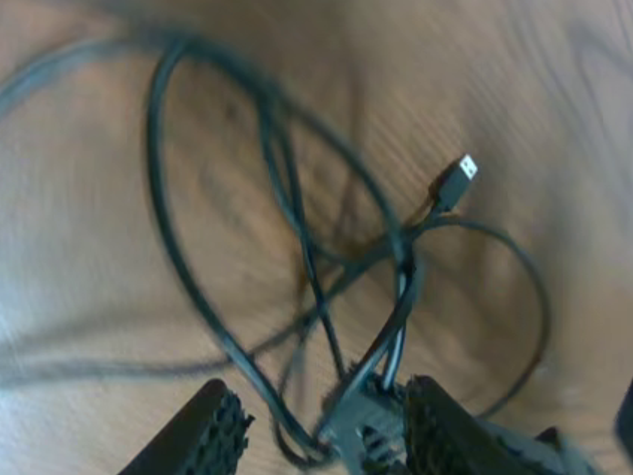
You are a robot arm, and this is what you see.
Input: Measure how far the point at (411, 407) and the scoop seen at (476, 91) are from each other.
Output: No scoop in view, so I can't say.
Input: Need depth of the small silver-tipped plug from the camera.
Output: Approximately 29.2 centimeters.
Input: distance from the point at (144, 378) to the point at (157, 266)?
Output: Approximately 5.2 centimeters.
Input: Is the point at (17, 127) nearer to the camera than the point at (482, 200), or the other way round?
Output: The point at (17, 127).
